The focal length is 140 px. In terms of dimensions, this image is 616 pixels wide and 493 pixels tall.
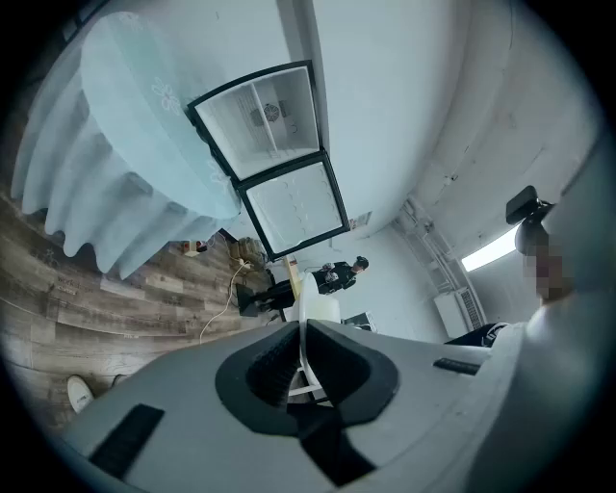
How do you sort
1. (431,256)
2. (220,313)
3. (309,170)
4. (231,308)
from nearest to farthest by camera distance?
(309,170)
(220,313)
(231,308)
(431,256)

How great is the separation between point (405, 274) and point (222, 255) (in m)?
3.052

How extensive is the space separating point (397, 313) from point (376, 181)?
7.394 feet

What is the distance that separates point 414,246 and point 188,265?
3.506 meters

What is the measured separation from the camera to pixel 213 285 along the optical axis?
47.23 inches

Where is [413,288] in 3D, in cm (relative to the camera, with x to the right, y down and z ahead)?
(200.9, 78.0, 236.0)

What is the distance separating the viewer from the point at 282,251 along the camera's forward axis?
0.710m

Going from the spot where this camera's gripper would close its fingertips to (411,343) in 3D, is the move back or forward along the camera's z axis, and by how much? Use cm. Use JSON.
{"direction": "back", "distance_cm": 5.1}

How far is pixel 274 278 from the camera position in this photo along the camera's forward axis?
276.6 cm

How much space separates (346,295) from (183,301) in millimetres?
2407

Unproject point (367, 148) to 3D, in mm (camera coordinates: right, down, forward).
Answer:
(550, -917, 1142)

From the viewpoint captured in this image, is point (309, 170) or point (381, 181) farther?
point (381, 181)

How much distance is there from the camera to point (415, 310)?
2.209m

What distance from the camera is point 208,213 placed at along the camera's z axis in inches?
14.30

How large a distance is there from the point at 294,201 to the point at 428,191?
222.5 cm

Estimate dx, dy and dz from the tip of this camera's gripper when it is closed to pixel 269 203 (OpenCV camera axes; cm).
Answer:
(-18.2, -25.6, 53.3)

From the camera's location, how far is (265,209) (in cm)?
64.7

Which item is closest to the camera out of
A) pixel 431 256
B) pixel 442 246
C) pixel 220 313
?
pixel 220 313

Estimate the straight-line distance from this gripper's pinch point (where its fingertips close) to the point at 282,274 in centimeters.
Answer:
275.7

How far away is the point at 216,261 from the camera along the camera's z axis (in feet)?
4.512

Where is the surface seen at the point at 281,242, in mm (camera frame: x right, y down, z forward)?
(-129, -26, 703)

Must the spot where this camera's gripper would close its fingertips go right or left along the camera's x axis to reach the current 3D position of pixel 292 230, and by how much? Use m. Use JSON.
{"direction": "left", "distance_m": 0.084}

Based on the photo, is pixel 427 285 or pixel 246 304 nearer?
pixel 246 304

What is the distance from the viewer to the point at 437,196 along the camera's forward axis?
5.283 feet

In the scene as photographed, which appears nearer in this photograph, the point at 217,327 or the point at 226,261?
the point at 217,327

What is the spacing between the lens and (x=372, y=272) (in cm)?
262.4

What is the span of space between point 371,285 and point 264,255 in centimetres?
196.3
